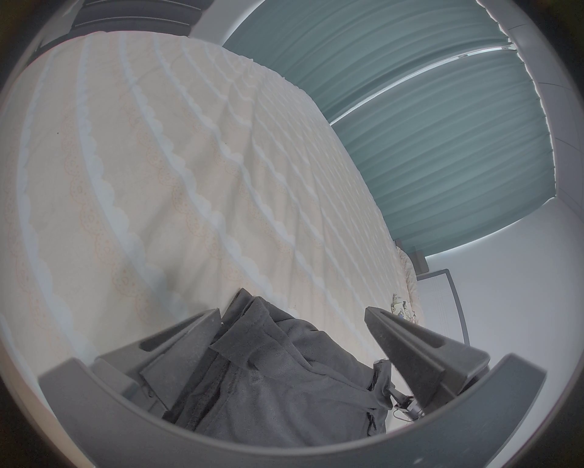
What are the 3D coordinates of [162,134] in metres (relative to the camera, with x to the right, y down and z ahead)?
(-0.143, -0.111, 0.126)

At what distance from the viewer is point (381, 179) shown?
1348 millimetres

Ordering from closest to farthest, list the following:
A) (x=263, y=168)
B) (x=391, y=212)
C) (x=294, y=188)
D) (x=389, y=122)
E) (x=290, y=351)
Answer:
(x=290, y=351) → (x=263, y=168) → (x=294, y=188) → (x=389, y=122) → (x=391, y=212)

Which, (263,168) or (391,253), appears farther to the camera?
(391,253)

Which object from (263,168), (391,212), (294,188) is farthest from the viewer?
(391,212)

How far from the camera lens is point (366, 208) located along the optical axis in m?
0.76

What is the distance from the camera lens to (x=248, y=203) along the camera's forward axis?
192 millimetres

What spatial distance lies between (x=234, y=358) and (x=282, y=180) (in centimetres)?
25.3

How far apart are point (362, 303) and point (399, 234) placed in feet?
5.43

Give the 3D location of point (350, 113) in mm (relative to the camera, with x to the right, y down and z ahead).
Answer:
(522, -1051, 1125)

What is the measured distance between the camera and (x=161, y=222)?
0.11 m

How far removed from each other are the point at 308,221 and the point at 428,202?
5.531ft

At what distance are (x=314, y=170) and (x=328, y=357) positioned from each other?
1.307 ft

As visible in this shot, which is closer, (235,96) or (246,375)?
(246,375)

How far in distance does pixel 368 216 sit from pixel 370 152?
2.972 ft

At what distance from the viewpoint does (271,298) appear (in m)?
0.17

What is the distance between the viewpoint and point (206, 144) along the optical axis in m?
0.17

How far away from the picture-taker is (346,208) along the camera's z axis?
48.5 centimetres

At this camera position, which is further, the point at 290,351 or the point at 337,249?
the point at 337,249

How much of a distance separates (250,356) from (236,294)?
5.8 centimetres

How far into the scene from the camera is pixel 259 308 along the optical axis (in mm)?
117

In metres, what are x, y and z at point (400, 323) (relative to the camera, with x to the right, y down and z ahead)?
(0.053, 0.044, 0.061)

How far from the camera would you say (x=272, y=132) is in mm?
307
